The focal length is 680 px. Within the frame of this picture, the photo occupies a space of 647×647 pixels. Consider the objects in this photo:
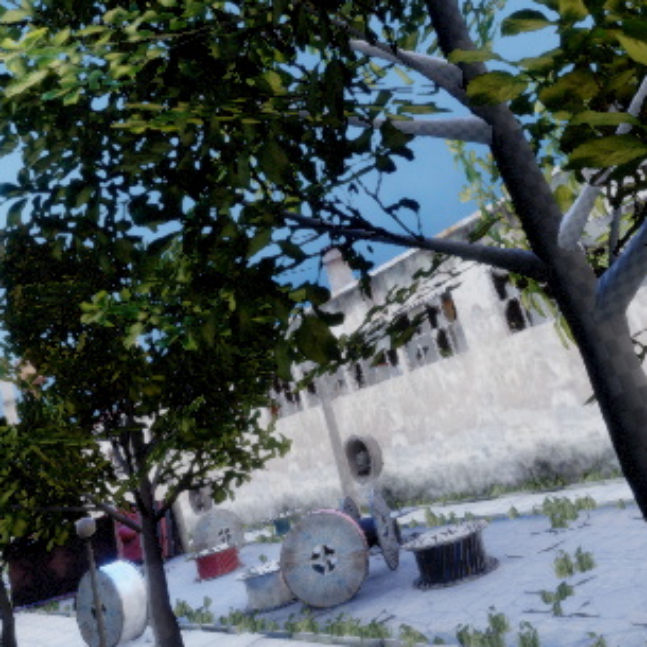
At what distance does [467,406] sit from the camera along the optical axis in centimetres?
2747

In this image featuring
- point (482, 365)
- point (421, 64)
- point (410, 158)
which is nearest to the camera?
point (421, 64)

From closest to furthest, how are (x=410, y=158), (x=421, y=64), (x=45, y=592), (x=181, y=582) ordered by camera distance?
(x=421, y=64) < (x=410, y=158) < (x=181, y=582) < (x=45, y=592)

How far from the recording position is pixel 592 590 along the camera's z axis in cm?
1251

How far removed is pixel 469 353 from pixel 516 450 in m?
3.93

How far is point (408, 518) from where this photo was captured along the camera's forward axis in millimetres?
27789

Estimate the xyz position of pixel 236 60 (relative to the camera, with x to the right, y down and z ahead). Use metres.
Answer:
(-0.48, -1.46, 3.56)

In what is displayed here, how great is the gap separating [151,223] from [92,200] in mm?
641

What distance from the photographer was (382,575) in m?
18.8

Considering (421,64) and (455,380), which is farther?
(455,380)

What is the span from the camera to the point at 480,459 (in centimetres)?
2734

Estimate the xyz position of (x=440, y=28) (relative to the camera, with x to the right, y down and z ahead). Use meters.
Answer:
(0.71, -1.80, 3.88)

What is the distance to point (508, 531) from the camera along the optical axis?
1970cm

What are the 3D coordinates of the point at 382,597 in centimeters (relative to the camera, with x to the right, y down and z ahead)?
(138, 607, 1658)

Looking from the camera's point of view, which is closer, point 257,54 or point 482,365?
point 257,54

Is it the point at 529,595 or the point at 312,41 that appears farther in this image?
the point at 529,595

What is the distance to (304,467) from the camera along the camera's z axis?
3730 cm

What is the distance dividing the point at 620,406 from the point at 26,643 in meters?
26.6

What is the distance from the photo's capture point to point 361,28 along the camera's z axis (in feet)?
13.5

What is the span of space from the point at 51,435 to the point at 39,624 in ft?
76.6

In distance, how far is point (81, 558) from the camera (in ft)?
118

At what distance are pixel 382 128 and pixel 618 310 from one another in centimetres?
167

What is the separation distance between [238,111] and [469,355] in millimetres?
24648
